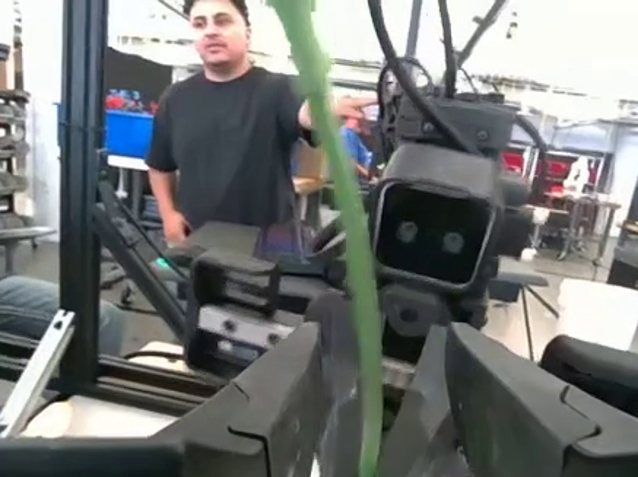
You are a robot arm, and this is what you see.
fingertip distance (the green stem) = 6.2 cm
